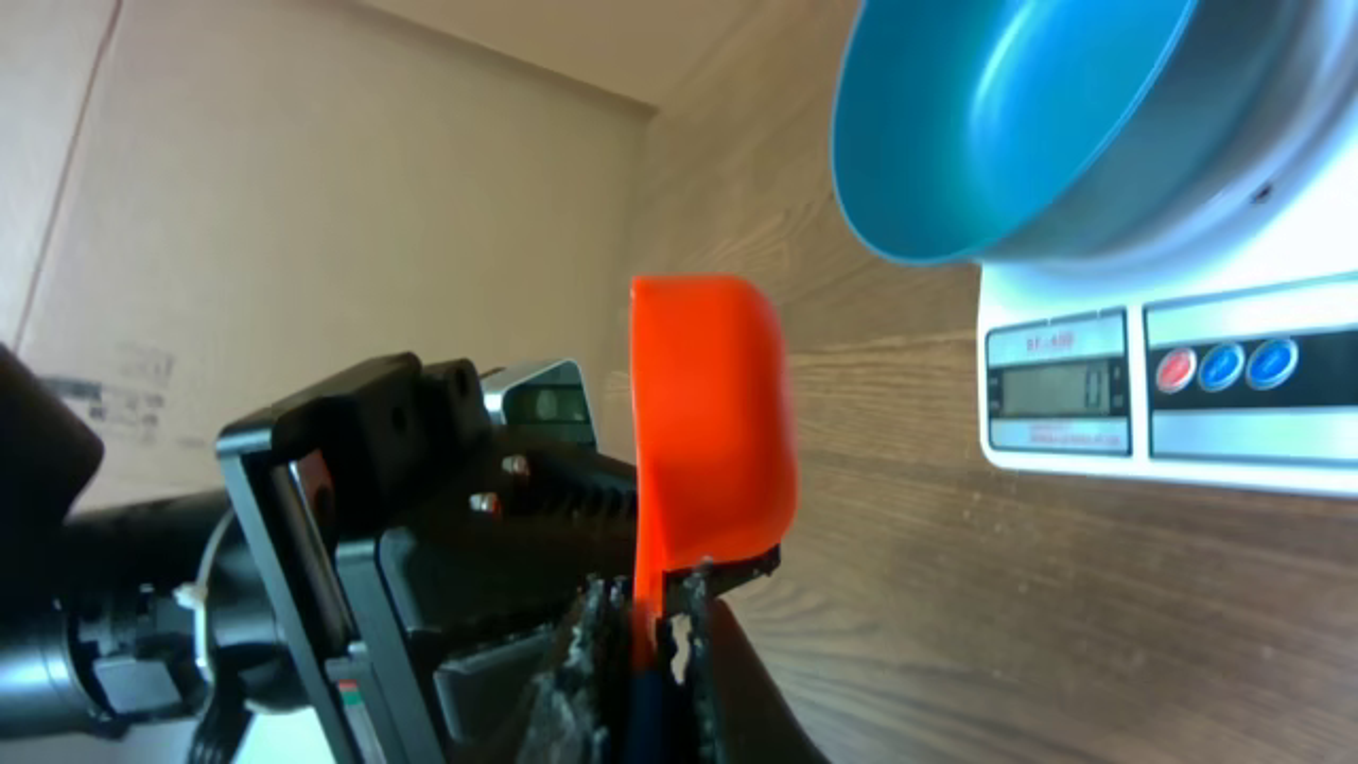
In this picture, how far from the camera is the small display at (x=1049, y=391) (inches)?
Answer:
11.2
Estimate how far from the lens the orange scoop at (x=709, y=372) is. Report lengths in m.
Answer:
0.112
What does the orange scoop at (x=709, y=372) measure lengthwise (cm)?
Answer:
4.7
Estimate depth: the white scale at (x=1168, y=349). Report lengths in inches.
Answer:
9.5
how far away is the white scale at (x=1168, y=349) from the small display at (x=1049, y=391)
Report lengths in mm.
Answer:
50
